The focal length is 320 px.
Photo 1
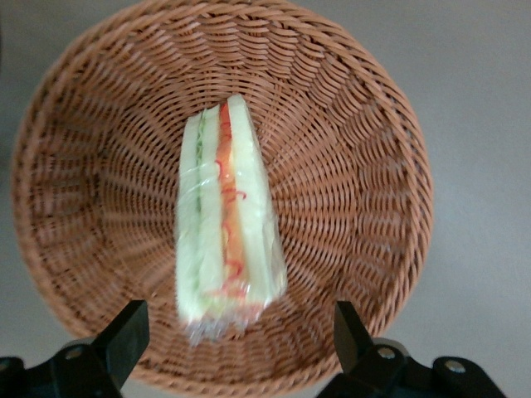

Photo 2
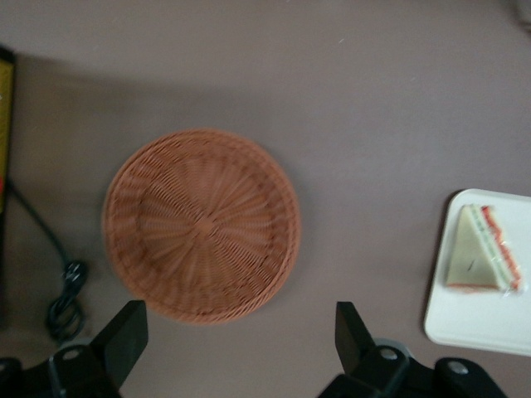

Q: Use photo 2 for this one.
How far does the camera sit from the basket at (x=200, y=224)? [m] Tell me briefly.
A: Looks like 0.517 m.
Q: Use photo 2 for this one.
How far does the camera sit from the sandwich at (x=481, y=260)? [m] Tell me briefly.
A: 0.532 m from the camera.
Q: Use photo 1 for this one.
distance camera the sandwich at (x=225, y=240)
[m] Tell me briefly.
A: Approximately 0.167 m.
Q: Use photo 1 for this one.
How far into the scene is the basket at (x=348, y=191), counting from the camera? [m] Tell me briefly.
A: About 0.258 m from the camera.
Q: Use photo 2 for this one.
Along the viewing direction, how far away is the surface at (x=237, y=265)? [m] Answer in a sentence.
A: It's 0.521 m away.
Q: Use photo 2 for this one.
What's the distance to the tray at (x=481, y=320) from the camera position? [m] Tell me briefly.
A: Maybe 0.543 m.
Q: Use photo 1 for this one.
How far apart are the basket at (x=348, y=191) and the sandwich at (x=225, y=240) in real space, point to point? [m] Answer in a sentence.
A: It comes to 0.129 m.
